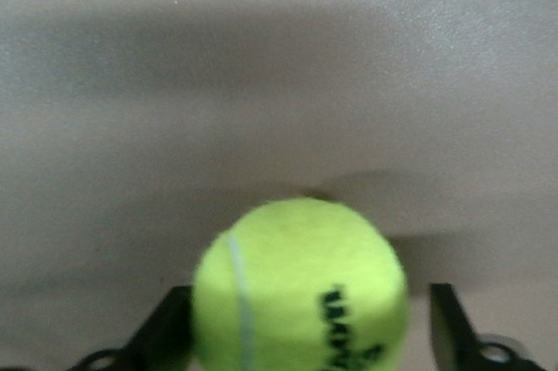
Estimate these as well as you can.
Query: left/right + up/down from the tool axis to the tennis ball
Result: Move 0.0 inches to the left and 0.9 inches up to align with the tennis ball.
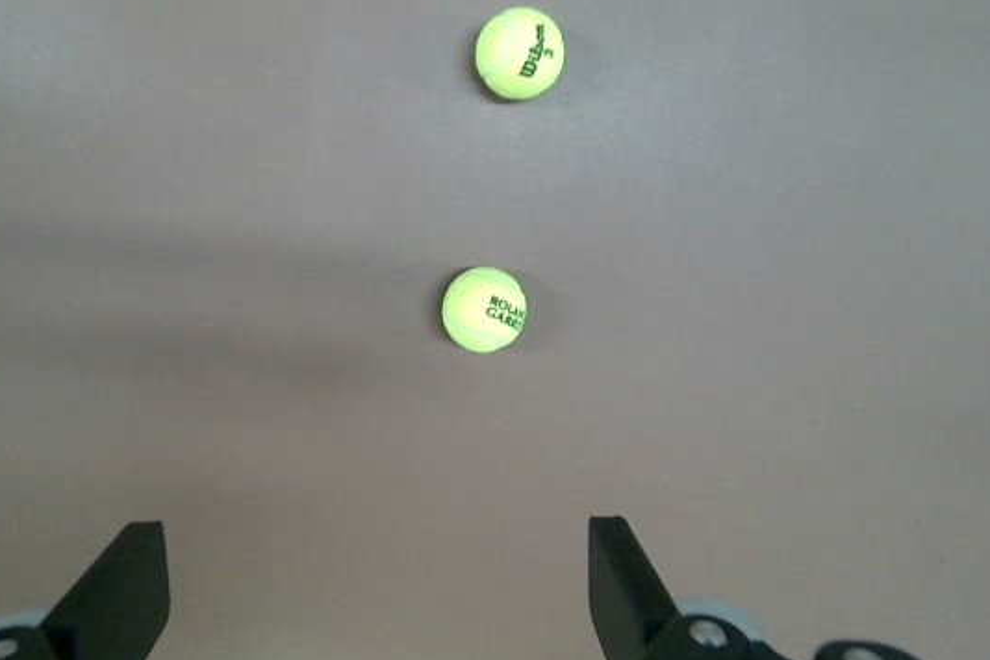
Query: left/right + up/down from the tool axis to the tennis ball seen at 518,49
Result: Move 3.3 inches to the right and 7.1 inches up to align with the tennis ball seen at 518,49.
